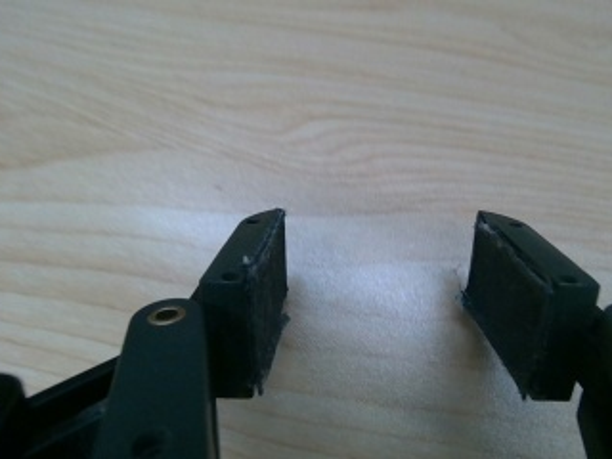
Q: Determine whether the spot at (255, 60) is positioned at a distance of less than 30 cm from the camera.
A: Yes
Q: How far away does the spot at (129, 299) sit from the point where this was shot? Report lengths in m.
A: Roughly 0.111 m
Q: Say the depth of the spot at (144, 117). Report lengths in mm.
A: Roughly 145 mm
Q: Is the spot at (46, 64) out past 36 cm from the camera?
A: No
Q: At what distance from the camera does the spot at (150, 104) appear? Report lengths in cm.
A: Roughly 14.8 cm
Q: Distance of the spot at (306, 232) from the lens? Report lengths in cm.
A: Roughly 11.7 cm
